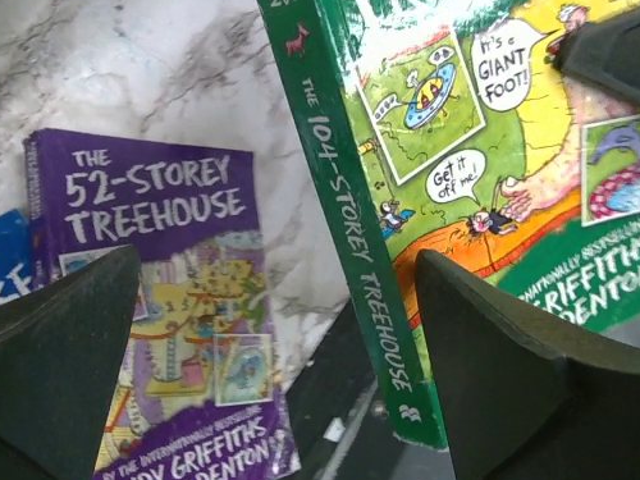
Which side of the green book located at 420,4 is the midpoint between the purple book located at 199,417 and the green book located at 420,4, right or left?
Left.
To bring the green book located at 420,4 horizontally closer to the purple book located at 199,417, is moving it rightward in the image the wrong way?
Yes.
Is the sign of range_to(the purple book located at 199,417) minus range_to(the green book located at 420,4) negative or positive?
Positive.
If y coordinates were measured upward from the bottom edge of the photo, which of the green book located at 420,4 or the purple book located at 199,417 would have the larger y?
The green book.
